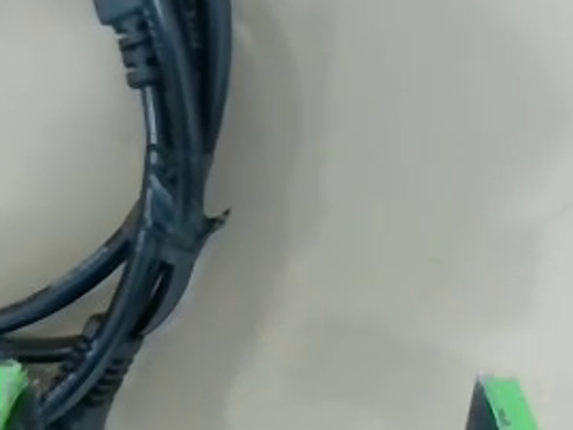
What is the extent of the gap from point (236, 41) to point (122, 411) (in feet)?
0.344

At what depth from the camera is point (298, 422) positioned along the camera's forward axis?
0.209 m

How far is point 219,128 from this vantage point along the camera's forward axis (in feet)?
0.562

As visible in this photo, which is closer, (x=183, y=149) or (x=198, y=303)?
(x=183, y=149)

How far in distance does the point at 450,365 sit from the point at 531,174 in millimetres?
56

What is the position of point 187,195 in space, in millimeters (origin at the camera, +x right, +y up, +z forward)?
(-21, 4, 167)

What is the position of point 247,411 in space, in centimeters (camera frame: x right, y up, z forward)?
(-1.1, -5.4, 20.7)

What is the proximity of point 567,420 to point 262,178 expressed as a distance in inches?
4.50

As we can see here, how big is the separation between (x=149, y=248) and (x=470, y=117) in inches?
3.31

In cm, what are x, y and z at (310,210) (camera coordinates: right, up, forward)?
(0.6, 0.1, 19.3)

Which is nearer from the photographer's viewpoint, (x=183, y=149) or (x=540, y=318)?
(x=183, y=149)

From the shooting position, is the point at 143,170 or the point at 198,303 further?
the point at 198,303

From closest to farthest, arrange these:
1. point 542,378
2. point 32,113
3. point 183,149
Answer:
1. point 183,149
2. point 32,113
3. point 542,378

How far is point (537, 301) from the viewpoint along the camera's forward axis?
0.201 m

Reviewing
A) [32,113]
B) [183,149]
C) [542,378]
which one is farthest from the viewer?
[542,378]

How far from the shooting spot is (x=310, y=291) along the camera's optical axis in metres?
0.198

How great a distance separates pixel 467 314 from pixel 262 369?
0.057 meters

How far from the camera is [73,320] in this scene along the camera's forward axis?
0.649ft

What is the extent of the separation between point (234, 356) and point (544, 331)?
85 mm

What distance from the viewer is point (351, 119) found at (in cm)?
18.7

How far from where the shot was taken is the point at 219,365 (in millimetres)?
203

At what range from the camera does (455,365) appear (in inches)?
8.08

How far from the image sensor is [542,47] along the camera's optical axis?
18.3 centimetres
